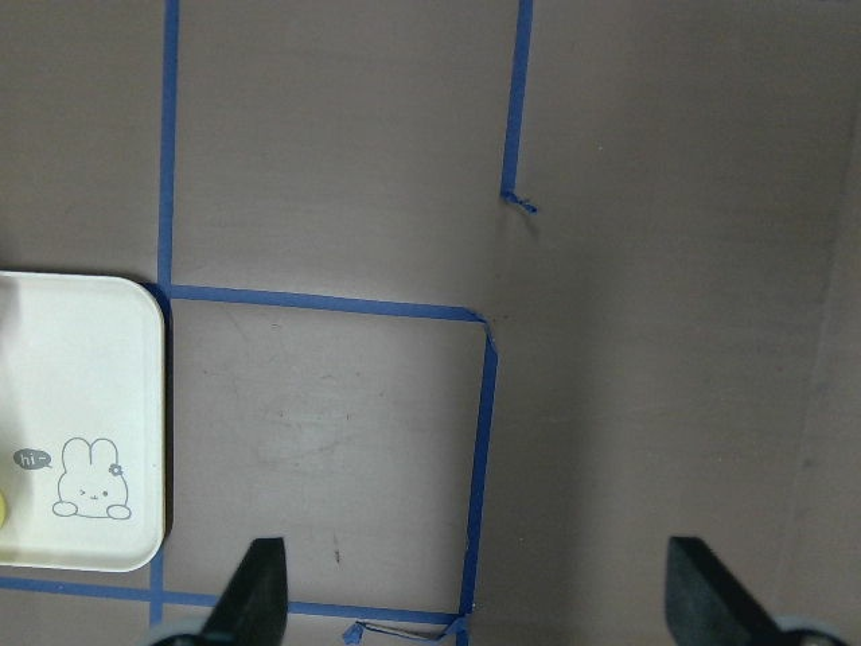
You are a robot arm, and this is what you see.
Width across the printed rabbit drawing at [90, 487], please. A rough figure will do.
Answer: Around 2 inches.
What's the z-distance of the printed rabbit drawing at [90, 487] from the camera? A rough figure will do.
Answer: Around 19 inches.
